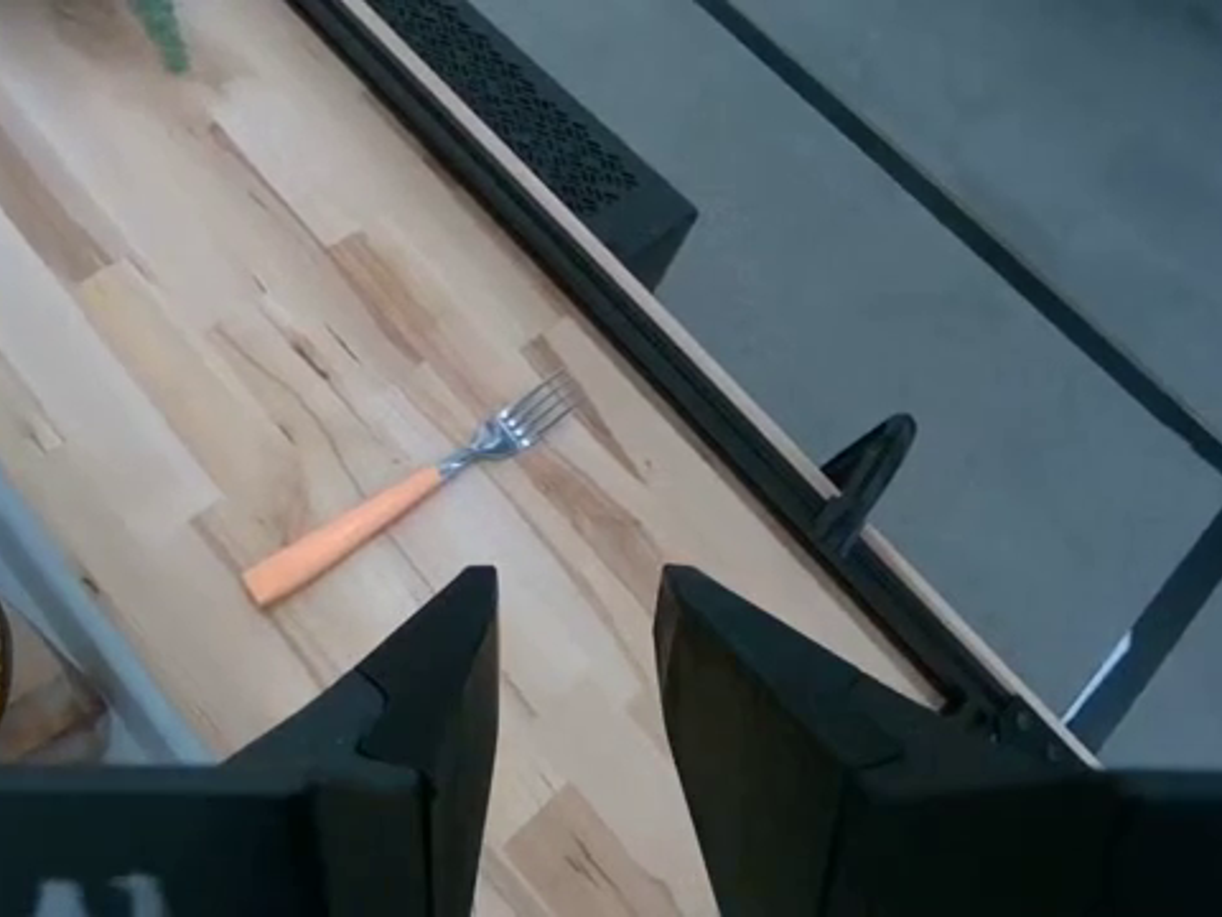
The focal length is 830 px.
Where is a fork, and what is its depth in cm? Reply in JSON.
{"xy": [510, 431], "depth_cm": 45.7}
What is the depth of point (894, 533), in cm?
144.8
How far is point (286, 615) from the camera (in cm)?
40.0
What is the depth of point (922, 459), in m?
1.522
